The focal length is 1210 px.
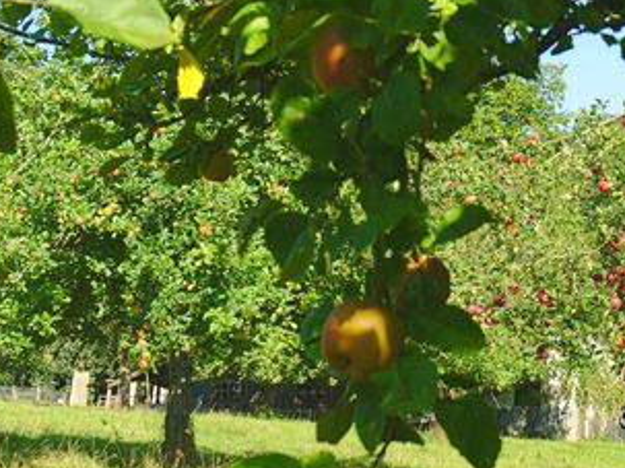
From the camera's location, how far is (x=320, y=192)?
1304mm

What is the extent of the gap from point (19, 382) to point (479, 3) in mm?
51428

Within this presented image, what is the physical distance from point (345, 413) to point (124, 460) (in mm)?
13797

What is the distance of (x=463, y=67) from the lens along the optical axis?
126 centimetres

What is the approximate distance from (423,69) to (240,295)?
11.9m

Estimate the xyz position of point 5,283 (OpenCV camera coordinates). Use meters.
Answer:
(-3.35, 0.54, 13.21)

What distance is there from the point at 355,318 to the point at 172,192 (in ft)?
39.4

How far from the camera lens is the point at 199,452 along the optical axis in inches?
669

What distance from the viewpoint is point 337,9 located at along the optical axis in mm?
1231

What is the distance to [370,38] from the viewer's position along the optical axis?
3.92ft

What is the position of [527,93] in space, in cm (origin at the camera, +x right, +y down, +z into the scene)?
(698, -456, 3951)

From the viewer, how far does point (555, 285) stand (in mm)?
14322

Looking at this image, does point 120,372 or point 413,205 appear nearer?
point 413,205

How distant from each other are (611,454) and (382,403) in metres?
27.1

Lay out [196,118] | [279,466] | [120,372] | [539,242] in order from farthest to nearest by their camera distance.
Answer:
[120,372] → [539,242] → [196,118] → [279,466]

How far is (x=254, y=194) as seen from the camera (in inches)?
529

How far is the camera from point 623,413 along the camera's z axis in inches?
1588

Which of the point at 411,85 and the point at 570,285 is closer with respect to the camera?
the point at 411,85

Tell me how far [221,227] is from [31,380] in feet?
127

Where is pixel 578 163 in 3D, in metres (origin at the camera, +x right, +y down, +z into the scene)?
(3.22, -0.85, 14.68)

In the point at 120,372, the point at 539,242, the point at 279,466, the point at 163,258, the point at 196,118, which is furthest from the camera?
the point at 120,372

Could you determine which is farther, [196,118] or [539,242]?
[539,242]

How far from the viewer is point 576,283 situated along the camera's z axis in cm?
1382
